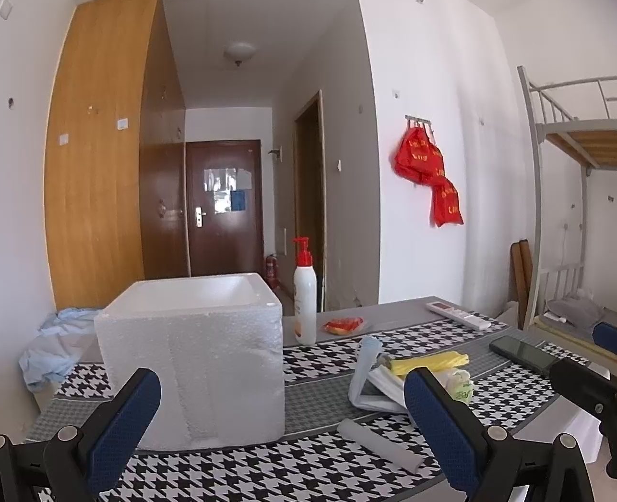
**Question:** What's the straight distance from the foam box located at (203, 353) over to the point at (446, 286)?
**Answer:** 190 cm

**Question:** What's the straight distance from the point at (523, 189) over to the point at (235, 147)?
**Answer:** 347 cm

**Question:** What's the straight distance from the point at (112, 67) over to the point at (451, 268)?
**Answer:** 242 cm

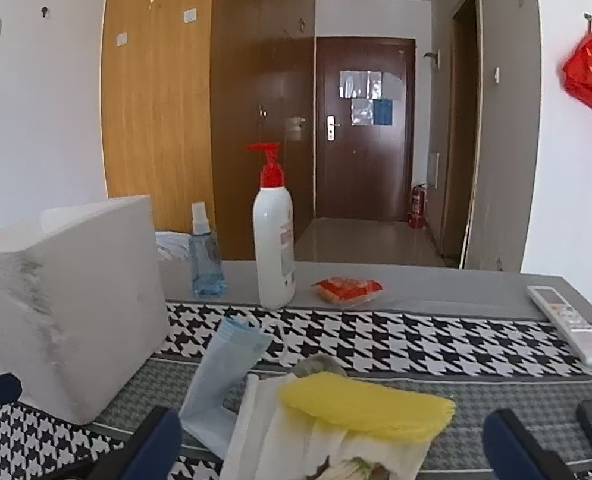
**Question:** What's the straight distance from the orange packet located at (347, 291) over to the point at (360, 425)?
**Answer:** 25 cm

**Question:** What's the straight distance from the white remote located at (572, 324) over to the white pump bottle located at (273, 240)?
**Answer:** 38 cm

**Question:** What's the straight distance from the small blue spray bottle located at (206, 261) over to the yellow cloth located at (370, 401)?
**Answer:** 32 cm

